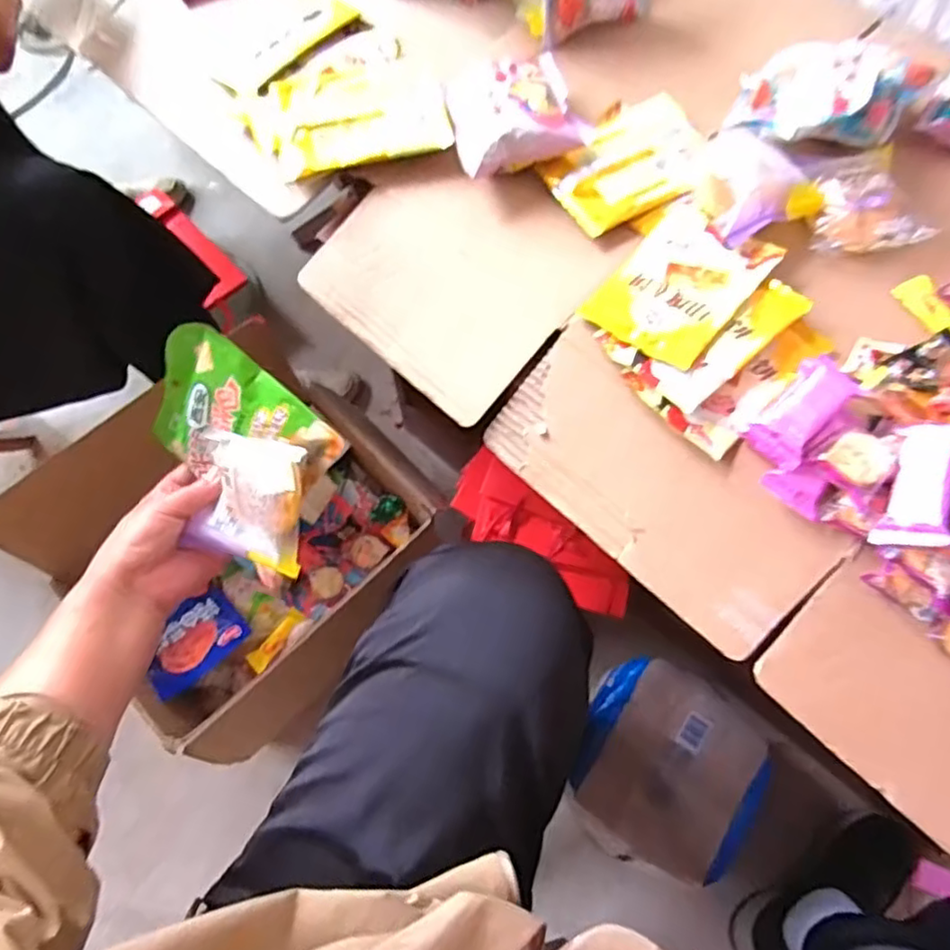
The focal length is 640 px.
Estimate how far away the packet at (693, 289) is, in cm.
53.7
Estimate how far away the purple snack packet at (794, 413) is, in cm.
49.0
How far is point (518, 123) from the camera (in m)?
0.550
